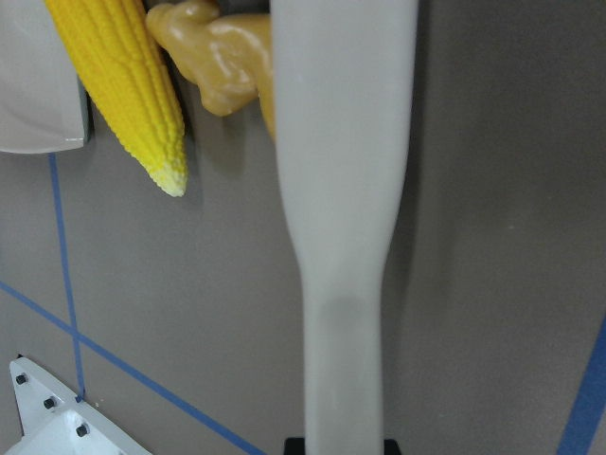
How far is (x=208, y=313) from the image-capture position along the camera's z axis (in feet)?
0.96

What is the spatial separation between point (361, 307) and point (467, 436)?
0.417 ft

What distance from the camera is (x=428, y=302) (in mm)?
201

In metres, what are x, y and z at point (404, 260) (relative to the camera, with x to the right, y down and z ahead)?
(0.046, 0.016, 0.202)

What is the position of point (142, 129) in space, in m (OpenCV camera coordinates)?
(-0.087, -0.052, 0.235)

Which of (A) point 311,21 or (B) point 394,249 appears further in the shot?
(B) point 394,249

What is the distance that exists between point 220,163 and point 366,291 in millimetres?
153

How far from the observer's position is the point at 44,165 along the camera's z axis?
368mm

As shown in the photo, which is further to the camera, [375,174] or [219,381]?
[219,381]

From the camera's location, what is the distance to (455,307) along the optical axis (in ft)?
0.64

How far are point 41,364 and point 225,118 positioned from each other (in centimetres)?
41.1

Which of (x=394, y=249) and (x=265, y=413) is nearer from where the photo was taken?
(x=394, y=249)

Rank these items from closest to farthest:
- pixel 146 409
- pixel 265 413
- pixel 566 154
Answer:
pixel 566 154, pixel 265 413, pixel 146 409

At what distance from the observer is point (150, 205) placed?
0.30 metres

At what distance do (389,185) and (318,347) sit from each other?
0.168ft

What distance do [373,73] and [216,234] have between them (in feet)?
0.57

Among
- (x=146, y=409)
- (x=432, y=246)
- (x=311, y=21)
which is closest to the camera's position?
(x=311, y=21)

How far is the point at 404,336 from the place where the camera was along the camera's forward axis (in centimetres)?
21.3

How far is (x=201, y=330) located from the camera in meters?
0.30

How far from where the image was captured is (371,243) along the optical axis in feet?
0.41

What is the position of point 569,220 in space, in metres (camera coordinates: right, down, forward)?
(0.097, -0.002, 0.160)

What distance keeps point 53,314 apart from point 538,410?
1.405ft

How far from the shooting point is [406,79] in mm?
124
